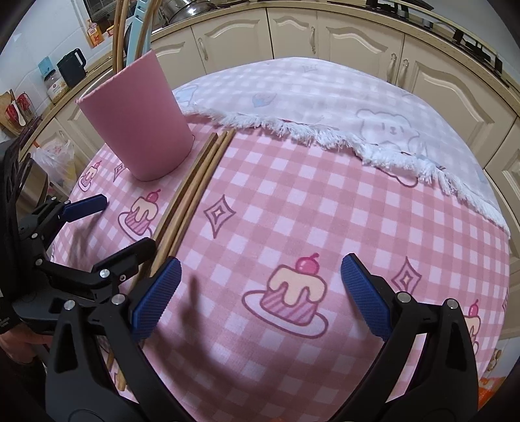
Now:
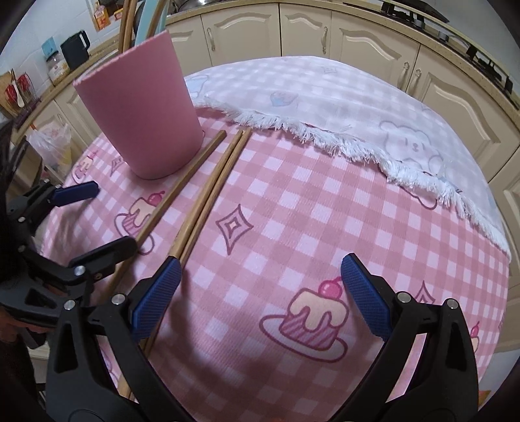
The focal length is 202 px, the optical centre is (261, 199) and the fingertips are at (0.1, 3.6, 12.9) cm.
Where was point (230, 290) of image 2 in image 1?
[216, 269]
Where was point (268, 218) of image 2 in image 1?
[248, 205]
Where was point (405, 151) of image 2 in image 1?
[382, 135]
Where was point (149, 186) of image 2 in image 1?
[148, 186]
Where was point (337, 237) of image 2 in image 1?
[312, 217]
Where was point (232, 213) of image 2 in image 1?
[217, 202]
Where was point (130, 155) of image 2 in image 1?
[130, 161]
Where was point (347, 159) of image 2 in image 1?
[322, 147]
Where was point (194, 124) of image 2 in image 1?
[184, 130]
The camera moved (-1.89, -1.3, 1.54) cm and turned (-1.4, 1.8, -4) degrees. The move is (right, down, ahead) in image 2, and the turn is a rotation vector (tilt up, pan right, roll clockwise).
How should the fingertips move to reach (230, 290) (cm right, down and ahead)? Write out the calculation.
Same point in image 1: (216, 269)
Lens distortion: too large to triangulate
Estimated depth ≈ 11.1 cm
Right of the camera ≈ -1.9 cm
Down from the camera ≈ 5.4 cm
Offset = (right, down, depth) − fingertips = (-1.9, 5.4, 11.1) − (0.1, 3.6, 12.9) = (-2.0, 1.8, -1.8) cm
If I closed now, would that point be between the fingertips? maybe
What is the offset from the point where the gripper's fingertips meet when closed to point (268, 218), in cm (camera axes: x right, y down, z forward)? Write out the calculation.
Same point in image 1: (248, 205)
Lens distortion: small
Corrected for the turn = (248, 205) rotated by (1.4, -1.8, 4) degrees = (241, 199)
Parallax in x = 241 − 268 = -27 px
Pixels from centre = 241 − 261 = -20 px
Depth = (focal length × move right − pixels from centre × move ahead) ÷ parallax = (202 × (-1.89) − (-20) × 1.54) ÷ (-27) = (-381.78 − (-30.8)) ÷ (-27) = -350.98 ÷ (-27) = 13.0 cm
Right of the camera = (x − centre x) × depth ÷ focal length = (268 − 261) × 13.0 ÷ 202 = 0.5 cm
Down from the camera = (y − centre y) × depth ÷ focal length = (218 − 199) × 13.0 ÷ 202 = 1.2 cm
Offset = (right, down, depth) − fingertips = (0.5, 1.2, 13.0) − (0.1, 3.6, 12.9) = (0.4, -2.4, 0.1) cm
If I closed now, would that point be between the fingertips? no
